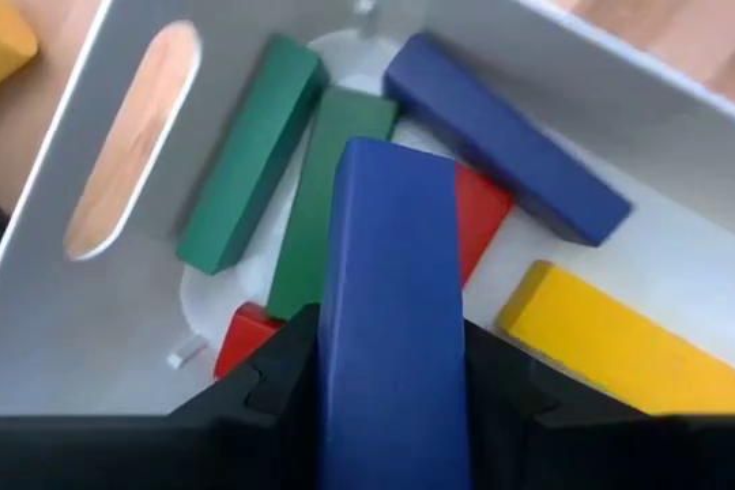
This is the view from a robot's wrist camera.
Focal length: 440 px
**Question:** Name the object, the long blue bar at <391, 287> or the white tray at <53, 313>, that is closer to the gripper's fingertips.
**Answer:** long blue bar

**Question:** Against the yellow bar at <617, 342>, is the long blue bar at <391, 287> nearer to or farther from the camera? Reply closer or farther.
**Answer:** closer

**Question:** In the frame, is the yellow bar at <617, 342> to the right or to the left of the long blue bar at <391, 287>?
**Answer:** right

**Question:** Direction check: does moving the long blue bar at <391, 287> to the dark blue bar at <508, 136> mean going left or right in the image?
**Answer:** right

**Question:** The dark blue bar at <508, 136> is fixed. To meet it, should the long blue bar at <391, 287> go farther from the camera or closer to the camera? Reply with one of those two words.
**Answer:** farther

**Question:** To be placed on the yellow bar at <617, 342>, does the dark blue bar at <508, 136> have to go down or up in the frame?
**Answer:** down

